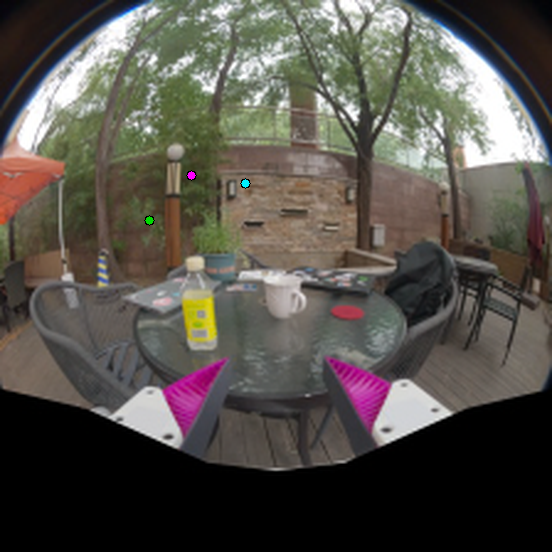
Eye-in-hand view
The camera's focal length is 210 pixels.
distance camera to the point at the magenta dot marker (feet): 11
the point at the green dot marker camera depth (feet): 11
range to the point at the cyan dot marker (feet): 12
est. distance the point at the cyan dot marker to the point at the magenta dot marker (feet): 3
